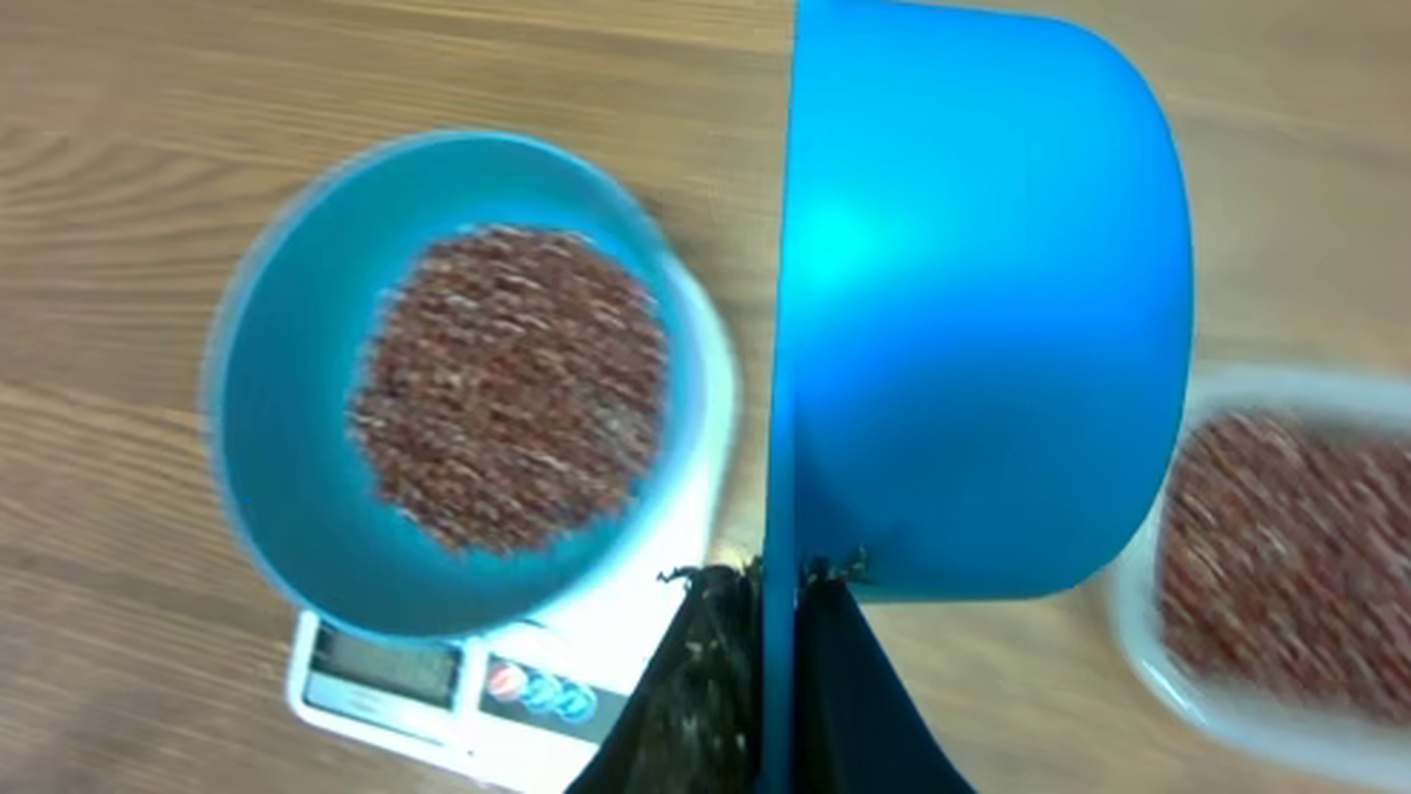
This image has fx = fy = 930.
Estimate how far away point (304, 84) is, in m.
0.45
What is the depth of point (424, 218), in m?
0.35
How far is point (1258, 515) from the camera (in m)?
0.31
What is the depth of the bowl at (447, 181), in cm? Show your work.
True size ≈ 16.4 cm
Edges: (209, 443), (685, 324)
Apparent size = √((685 − 209)² + (443 − 324)²) = 491 px
Distance = focal length × true size / apparent size = 930 × 16.4 / 491 = 31.1 cm
